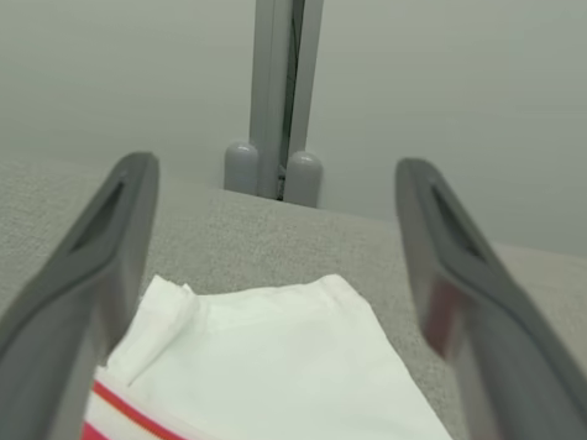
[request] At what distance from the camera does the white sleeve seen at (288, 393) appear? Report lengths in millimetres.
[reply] 250 mm
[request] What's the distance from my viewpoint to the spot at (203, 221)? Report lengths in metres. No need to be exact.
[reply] 0.36 m
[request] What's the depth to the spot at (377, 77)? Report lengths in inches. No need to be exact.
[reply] 23 in
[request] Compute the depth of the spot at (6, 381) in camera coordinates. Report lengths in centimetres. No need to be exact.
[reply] 7 cm
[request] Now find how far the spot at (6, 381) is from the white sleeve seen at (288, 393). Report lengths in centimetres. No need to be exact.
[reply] 19 cm
